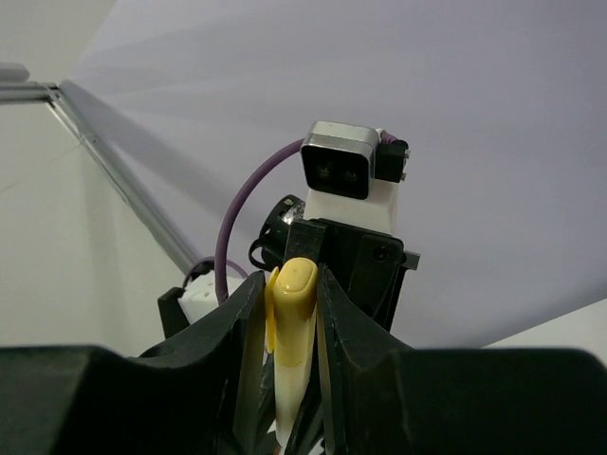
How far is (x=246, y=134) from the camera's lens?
692 mm

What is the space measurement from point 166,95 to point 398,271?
0.658 meters

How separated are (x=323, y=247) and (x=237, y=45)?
541mm

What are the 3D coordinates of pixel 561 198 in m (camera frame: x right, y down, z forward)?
(0.389, -0.048, 0.563)

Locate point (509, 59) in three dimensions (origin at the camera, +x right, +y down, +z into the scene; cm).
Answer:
(28.7, -24.0, 52.1)

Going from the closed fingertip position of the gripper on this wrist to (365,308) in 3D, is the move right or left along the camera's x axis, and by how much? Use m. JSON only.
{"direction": "right", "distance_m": 0.037}

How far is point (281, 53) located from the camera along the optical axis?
61.5 cm

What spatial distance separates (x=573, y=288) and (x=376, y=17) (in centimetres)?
53.2

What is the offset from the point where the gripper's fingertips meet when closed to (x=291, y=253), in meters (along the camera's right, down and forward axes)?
(-0.003, -0.005, 0.072)

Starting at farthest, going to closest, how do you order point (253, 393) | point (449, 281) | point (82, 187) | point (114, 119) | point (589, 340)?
point (82, 187) → point (114, 119) → point (449, 281) → point (589, 340) → point (253, 393)

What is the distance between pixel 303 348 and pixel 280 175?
22.36 inches

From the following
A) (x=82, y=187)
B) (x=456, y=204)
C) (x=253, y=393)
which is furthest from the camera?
(x=82, y=187)

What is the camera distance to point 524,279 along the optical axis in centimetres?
62.8

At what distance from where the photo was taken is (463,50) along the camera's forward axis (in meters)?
0.535

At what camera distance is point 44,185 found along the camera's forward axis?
2.644ft

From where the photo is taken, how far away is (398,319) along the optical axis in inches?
29.42

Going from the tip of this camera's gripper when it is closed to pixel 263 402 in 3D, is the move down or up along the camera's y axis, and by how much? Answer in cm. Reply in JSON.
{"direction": "down", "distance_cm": 6.8}

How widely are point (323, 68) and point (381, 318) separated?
0.502m

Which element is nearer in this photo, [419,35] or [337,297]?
[337,297]

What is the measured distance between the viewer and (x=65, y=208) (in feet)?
2.726

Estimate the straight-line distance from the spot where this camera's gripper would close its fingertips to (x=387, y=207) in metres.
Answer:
0.099

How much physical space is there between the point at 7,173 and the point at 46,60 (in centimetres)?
25.1

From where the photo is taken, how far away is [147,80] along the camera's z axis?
71.8 centimetres

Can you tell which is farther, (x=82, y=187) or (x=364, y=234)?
(x=82, y=187)

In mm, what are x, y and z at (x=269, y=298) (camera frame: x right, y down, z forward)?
(-13, 24, 132)

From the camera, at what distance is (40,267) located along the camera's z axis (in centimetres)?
81.6
